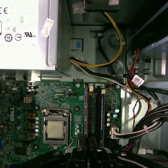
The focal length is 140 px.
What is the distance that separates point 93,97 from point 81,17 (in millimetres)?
137

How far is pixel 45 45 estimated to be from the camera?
0.113 meters

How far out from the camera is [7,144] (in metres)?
0.253

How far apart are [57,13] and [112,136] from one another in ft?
0.663

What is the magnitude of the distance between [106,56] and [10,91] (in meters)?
0.193

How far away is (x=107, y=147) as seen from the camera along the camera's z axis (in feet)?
0.813

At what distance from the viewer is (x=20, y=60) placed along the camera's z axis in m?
0.114

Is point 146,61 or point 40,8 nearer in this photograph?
point 40,8

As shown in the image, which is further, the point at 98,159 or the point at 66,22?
the point at 66,22

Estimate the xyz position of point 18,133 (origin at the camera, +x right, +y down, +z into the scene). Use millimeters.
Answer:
(-124, 93, 254)

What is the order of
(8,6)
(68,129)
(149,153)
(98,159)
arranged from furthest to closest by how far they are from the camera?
(68,129) > (149,153) > (8,6) > (98,159)

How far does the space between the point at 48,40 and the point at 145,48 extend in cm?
14.8

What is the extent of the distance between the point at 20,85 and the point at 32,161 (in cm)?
19.1

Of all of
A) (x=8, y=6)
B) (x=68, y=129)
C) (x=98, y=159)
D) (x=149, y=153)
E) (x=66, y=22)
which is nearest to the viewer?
(x=98, y=159)

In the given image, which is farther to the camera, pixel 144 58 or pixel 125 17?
pixel 144 58

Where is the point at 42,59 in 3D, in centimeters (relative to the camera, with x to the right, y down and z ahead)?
(-3.4, -2.0, 11.4)

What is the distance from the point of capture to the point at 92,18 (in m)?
0.229

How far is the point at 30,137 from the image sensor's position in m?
0.250

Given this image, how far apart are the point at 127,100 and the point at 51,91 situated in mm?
143

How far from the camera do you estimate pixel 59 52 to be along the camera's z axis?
12.9cm

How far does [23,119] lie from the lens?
0.832ft

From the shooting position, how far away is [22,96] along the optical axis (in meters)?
0.254

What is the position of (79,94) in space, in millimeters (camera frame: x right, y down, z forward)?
(-8, 18, 256)
